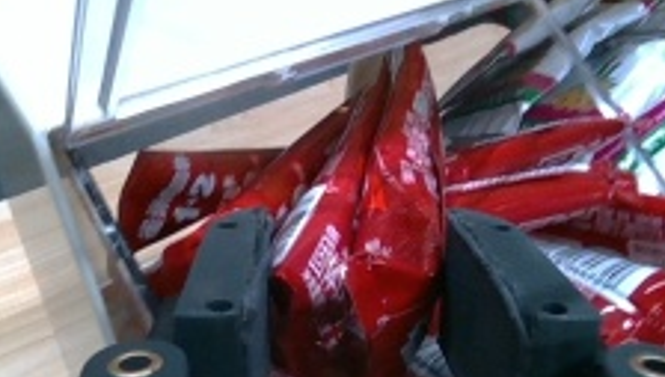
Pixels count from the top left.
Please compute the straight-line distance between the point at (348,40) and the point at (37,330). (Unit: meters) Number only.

0.308

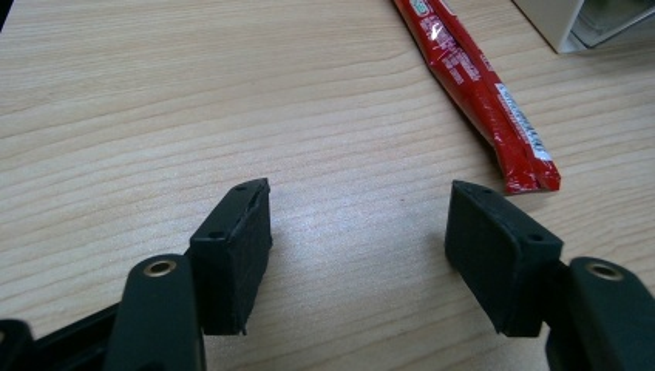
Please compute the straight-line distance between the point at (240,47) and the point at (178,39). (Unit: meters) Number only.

0.031

